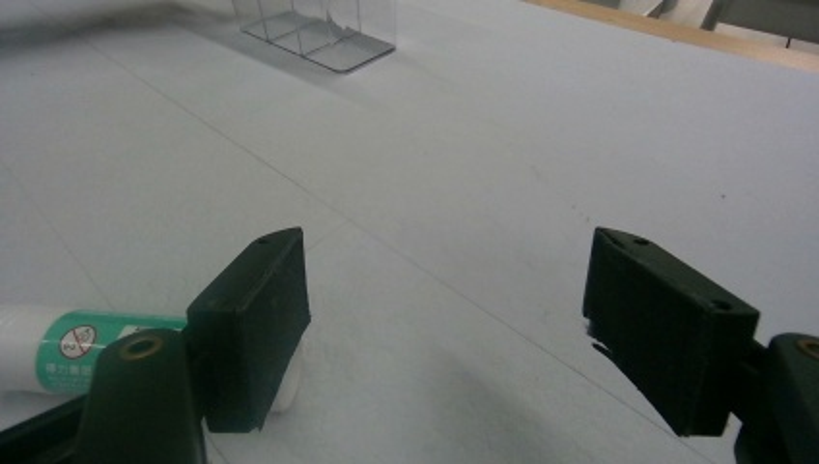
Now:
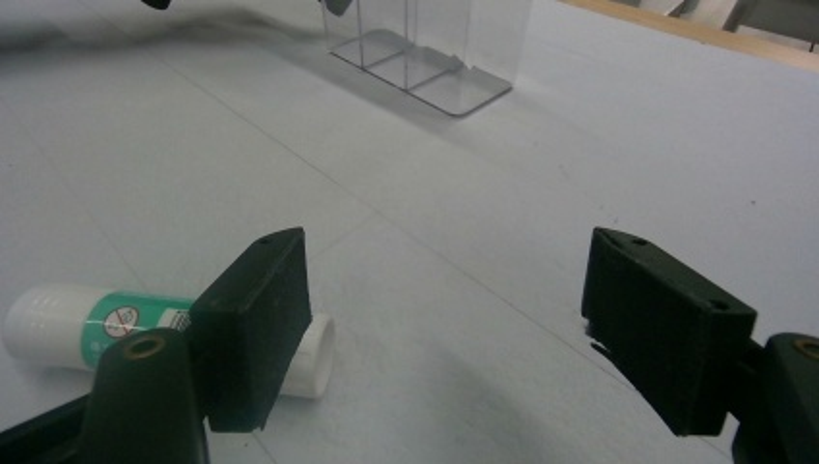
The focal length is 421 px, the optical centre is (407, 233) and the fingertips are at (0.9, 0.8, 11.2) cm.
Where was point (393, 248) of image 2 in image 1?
[363, 255]
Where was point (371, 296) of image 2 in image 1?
[341, 305]
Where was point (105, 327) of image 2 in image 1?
[61, 347]
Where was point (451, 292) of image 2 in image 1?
[421, 298]
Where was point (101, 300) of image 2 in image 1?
[58, 319]
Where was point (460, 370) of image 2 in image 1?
[430, 376]
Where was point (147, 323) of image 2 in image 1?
[105, 341]
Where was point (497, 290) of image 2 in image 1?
[468, 294]
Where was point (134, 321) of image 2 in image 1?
[91, 340]
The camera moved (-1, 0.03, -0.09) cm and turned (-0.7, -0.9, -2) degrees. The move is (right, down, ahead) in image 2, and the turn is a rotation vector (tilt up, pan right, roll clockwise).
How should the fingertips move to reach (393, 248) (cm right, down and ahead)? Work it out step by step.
Same point in image 1: (363, 255)
Lens distortion: small
Without the rotation = (363, 255) rotated by (0.7, 0.9, 2) degrees = (369, 248)
Shift in x = 369 - 393 = -24 px
Pixels from centre = 369 - 407 = -38 px
Depth = (focal length * move right - pixels from centre * move ahead) / shift = (421 * (-1) - (-38) * (-0.09)) / (-24) = (-421 - 3.42) / (-24) = -424.42 / (-24) = 17.7 cm
Right of the camera = (x - centre x) * depth / focal length = (393 - 407) * 17.7 / 421 = -0.6 cm
Down from the camera = (y - centre y) * depth / focal length = (248 - 233) * 17.7 / 421 = 0.6 cm
From the fingertips = (right, down, depth) - fingertips = (-0.6, 0.6, 17.7) - (0.9, 0.8, 11.2) = (-1.5, -0.2, 6.5) cm
Would closing now pinch that exact spot? no
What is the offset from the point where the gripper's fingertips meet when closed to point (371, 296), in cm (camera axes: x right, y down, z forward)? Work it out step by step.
Same point in image 1: (341, 305)
Lens distortion: small
Without the rotation = (341, 305) rotated by (0.7, 0.9, 2) degrees = (346, 297)
Shift in x = 346 - 371 = -25 px
Pixels from centre = 346 - 407 = -61 px
Depth = (focal length * move right - pixels from centre * move ahead) / shift = (421 * (-1) - (-61) * (-0.09)) / (-25) = (-421 - 5.49) / (-25) = -426.49 / (-25) = 17.1 cm
Right of the camera = (x - centre x) * depth / focal length = (371 - 407) * 17.1 / 421 = -1.5 cm
Down from the camera = (y - centre y) * depth / focal length = (296 - 233) * 17.1 / 421 = 2.6 cm
From the fingertips = (right, down, depth) - fingertips = (-1.5, 2.6, 17.1) - (0.9, 0.8, 11.2) = (-2.4, 1.8, 5.9) cm
Would closing now pinch that exact spot? no
